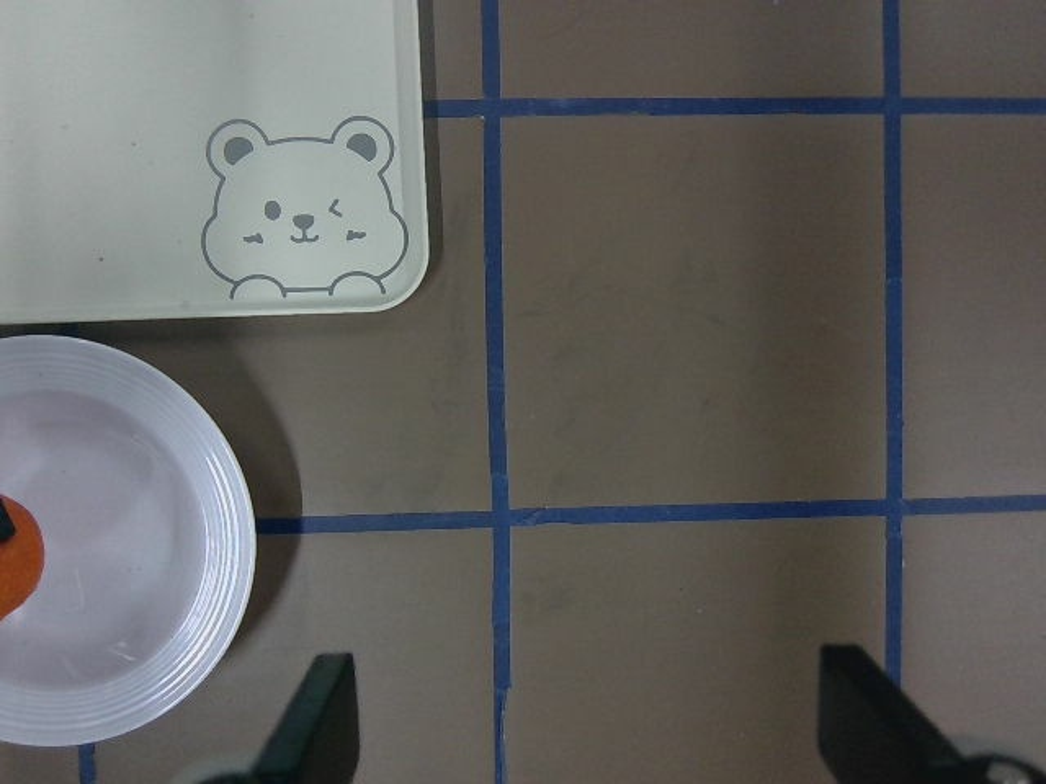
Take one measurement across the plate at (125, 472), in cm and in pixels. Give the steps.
Actual size ≈ 20.9 cm
Opposite edges: (127, 355), (127, 730)
Size in pixels = 730 - 355 = 375 px
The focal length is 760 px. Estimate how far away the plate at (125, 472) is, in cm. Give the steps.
Depth = focal length · actual size / size in pixels = 760 · 20.9 / 375 = 42.4 cm
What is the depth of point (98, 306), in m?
0.432
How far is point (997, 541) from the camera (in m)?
0.464
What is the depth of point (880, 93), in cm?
44.7
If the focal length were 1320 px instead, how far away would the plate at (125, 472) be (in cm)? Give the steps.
Depth = focal length · actual size / size in pixels = 1320 · 20.9 / 375 = 73.6 cm
